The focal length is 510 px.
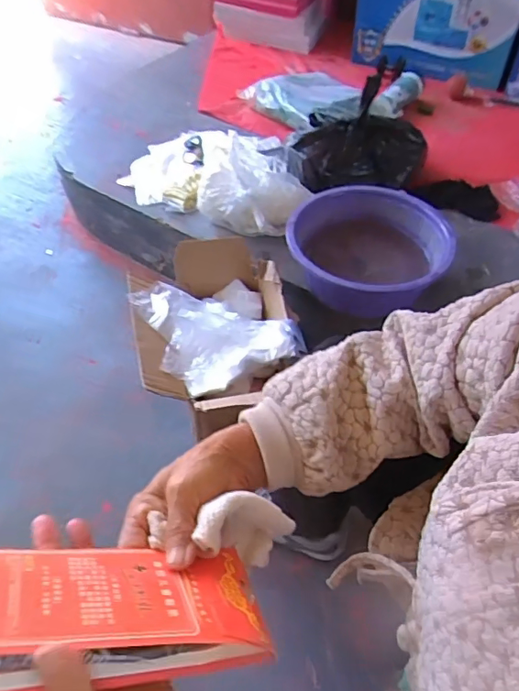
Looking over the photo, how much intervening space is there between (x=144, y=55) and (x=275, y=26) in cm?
63.5

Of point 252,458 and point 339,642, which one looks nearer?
point 252,458

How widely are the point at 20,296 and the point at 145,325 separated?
52.3cm

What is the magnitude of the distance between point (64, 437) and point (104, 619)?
2.441 feet

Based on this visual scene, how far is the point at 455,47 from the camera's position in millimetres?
1627

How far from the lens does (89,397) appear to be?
1022mm

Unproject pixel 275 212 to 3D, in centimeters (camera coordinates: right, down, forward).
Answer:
(3.3, -27.8, 106.2)

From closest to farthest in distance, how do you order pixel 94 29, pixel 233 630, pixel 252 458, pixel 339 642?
pixel 233 630, pixel 252 458, pixel 339 642, pixel 94 29

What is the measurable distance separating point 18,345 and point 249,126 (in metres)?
0.84

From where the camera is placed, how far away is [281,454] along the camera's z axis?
41.5 cm

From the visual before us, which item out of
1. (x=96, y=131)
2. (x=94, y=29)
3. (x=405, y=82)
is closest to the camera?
(x=96, y=131)

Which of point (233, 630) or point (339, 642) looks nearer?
point (233, 630)

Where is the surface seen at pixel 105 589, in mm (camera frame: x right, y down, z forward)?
(-89, 142, 295)

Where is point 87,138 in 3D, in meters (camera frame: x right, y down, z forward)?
(-0.454, -0.546, 1.346)

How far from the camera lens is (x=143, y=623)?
276 mm

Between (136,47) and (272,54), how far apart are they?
757 millimetres

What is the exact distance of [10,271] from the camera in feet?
4.08

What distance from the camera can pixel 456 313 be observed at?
0.40 meters

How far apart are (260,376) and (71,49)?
2065 millimetres

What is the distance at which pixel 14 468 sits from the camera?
90.3 cm

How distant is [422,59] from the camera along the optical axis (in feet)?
5.43

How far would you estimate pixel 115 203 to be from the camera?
3.837ft

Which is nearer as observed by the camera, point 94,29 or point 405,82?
point 405,82
